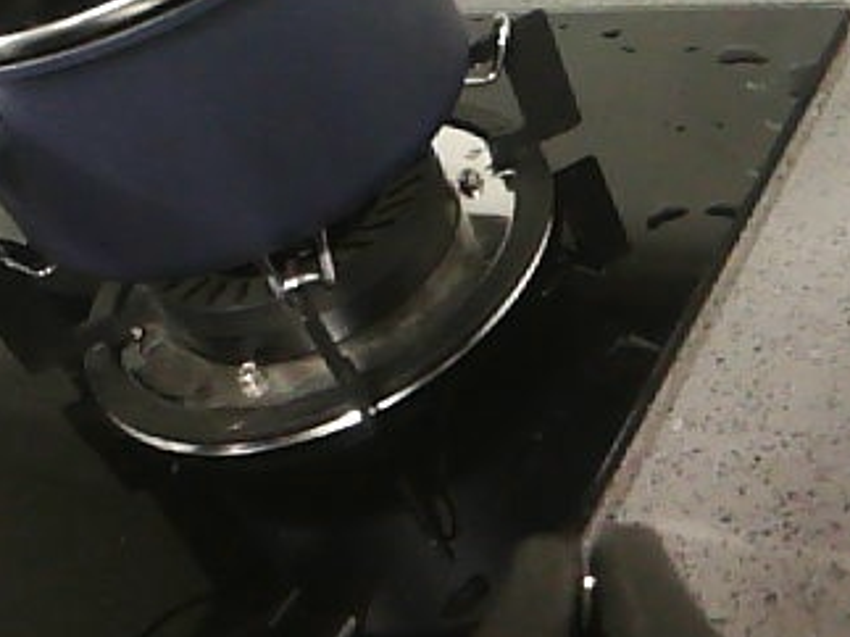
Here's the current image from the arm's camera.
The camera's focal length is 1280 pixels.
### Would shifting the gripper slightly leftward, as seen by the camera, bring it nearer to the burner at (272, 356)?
Yes

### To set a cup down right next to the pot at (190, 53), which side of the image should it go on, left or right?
Left

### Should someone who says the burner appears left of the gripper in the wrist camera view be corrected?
No

